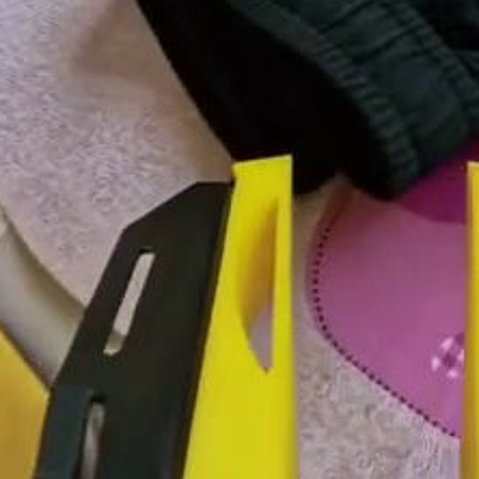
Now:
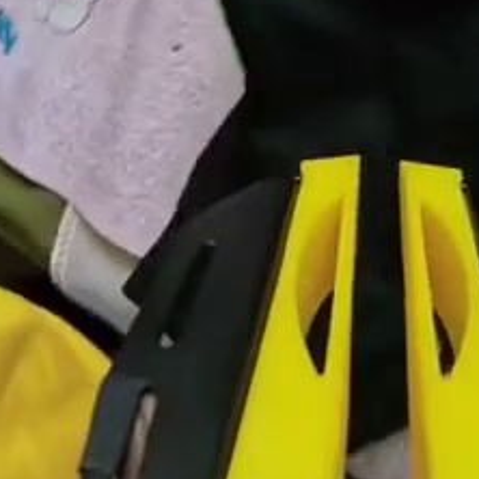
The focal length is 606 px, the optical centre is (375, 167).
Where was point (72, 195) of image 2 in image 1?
[6, 196]
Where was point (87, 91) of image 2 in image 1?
[59, 77]
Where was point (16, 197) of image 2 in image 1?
out of view
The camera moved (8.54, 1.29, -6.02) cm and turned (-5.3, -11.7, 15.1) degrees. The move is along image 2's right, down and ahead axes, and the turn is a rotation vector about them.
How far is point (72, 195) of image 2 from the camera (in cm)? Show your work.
In image 1: (6, 196)
Lens distortion: too large to triangulate
Estimated depth ≈ 42.5 cm
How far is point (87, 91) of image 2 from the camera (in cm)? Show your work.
In image 1: (59, 77)
Lens distortion: too large to triangulate
Estimated depth ≈ 43.0 cm
